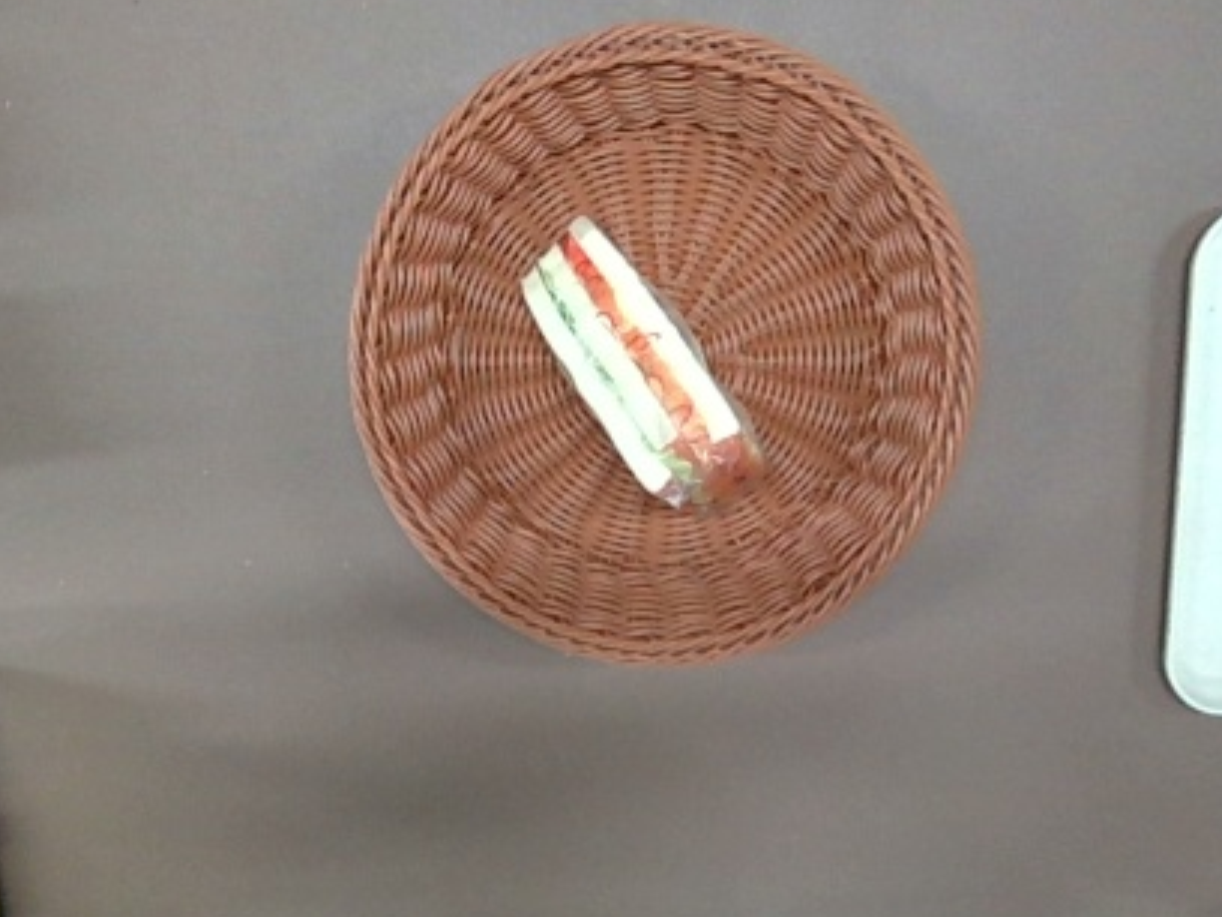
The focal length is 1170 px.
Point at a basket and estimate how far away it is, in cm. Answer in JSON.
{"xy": [768, 199], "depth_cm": 56.1}
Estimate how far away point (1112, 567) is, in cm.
61.5
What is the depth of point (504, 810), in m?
0.657
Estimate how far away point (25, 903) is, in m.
0.678
